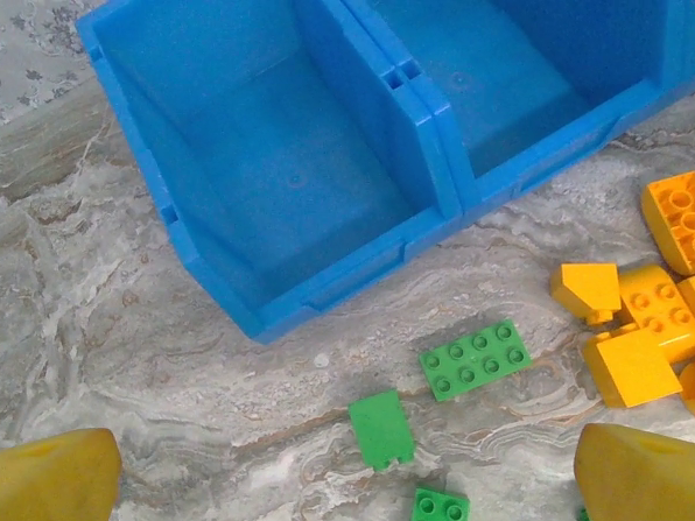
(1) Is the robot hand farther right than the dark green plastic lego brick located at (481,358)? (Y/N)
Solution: N
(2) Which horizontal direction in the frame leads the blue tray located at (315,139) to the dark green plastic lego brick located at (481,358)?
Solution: right
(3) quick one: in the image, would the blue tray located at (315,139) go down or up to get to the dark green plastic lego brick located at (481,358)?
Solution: down
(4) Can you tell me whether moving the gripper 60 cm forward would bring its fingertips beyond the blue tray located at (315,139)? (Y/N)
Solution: Y
